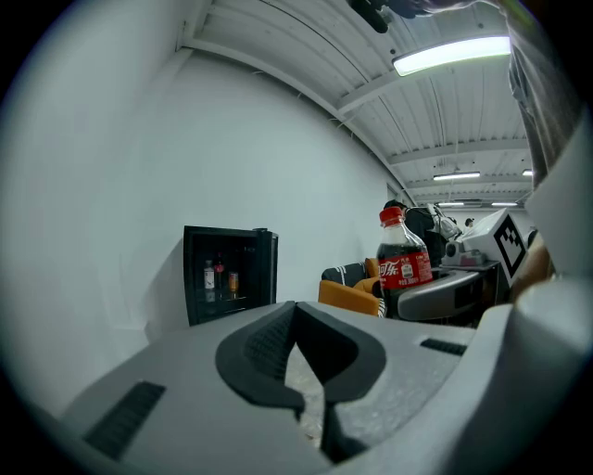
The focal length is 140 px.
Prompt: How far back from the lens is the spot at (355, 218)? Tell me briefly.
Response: The camera is 2.07 m from the spot at (355, 218).

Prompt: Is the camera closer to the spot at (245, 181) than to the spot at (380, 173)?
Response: yep

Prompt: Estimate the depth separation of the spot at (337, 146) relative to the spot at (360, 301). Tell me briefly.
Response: Around 0.71 m, I think.

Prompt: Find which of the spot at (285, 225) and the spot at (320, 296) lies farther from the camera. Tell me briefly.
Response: The spot at (320, 296), by depth.

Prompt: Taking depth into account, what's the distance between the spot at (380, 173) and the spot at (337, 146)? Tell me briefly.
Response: It comes to 1.69 m.

